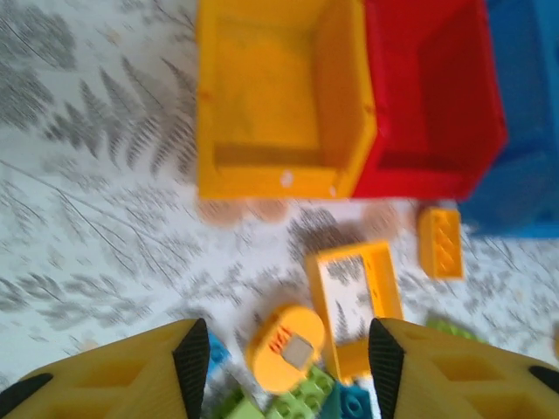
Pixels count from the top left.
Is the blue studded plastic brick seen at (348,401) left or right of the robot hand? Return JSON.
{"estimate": "right"}
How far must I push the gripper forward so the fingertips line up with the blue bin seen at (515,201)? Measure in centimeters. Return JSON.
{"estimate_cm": 18.8}
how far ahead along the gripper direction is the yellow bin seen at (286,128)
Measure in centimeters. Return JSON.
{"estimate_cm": 23.3}
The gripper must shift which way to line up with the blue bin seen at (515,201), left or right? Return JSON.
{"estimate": "right"}
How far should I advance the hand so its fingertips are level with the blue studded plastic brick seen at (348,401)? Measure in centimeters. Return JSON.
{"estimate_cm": 10.1}
